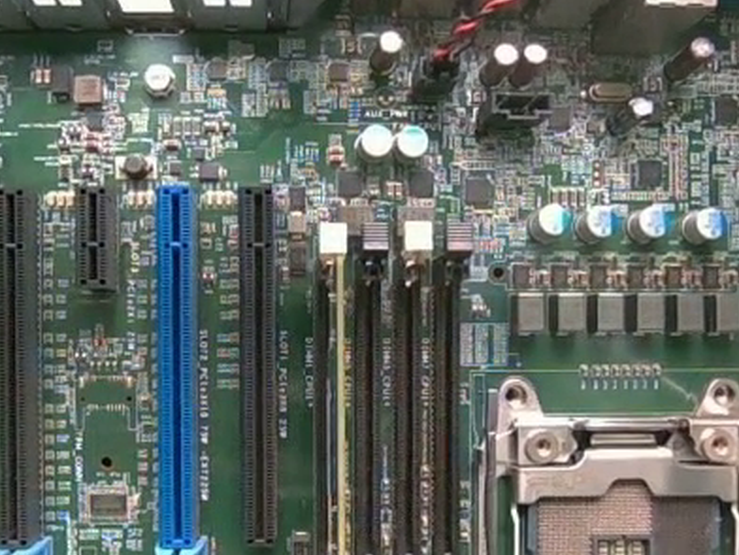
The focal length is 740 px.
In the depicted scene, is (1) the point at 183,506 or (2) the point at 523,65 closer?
(1) the point at 183,506

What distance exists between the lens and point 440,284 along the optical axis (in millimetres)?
193

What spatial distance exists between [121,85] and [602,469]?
15.9 centimetres

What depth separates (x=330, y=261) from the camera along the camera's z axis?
7.16 inches

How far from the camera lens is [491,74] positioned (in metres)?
0.199

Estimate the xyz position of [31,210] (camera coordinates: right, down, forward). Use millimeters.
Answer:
(-85, -17, 181)

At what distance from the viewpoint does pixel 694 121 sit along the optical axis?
21.1 cm

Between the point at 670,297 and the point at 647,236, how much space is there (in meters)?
0.017

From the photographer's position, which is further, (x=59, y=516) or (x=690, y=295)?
(x=690, y=295)

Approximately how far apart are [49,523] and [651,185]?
18.2 centimetres

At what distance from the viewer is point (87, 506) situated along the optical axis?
0.596 feet

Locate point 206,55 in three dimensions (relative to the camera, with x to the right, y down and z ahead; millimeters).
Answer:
(-43, -57, 196)

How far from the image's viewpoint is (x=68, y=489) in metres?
0.182

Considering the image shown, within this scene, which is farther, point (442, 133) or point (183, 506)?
point (442, 133)

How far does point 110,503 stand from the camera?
0.597 feet

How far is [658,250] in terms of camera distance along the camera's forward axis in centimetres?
20.6

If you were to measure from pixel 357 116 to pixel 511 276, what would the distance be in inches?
2.29

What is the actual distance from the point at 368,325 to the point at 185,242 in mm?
51

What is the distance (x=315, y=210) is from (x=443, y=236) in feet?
0.111

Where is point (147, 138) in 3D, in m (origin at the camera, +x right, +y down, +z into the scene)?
(-0.058, -0.036, 0.193)

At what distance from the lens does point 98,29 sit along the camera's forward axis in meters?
0.194
